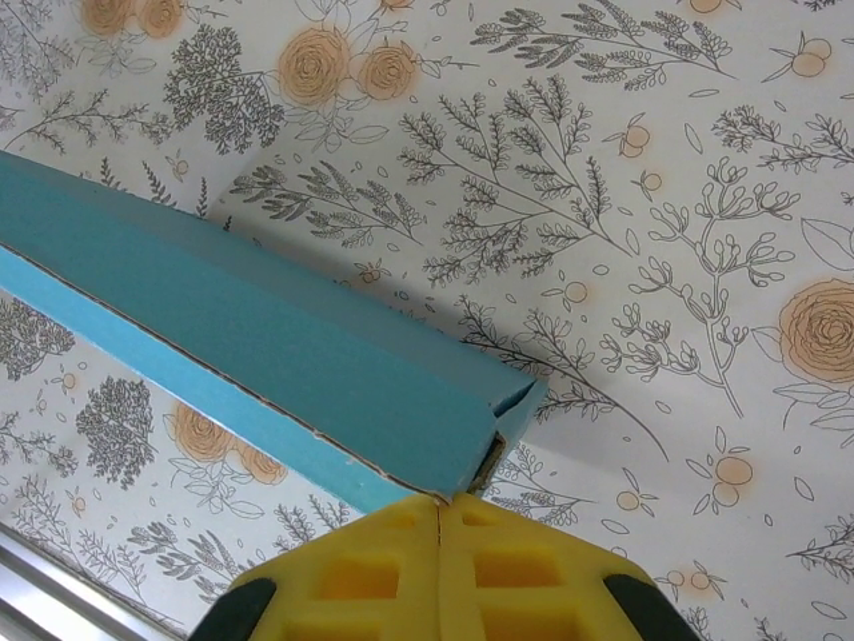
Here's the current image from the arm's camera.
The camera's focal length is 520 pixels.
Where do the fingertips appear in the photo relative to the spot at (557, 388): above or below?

In the photo, the fingertips are below the spot at (557, 388).

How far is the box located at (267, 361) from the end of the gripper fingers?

The box located at (267, 361) is 4.9cm away.

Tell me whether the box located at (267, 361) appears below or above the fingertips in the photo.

In the photo, the box located at (267, 361) is above the fingertips.

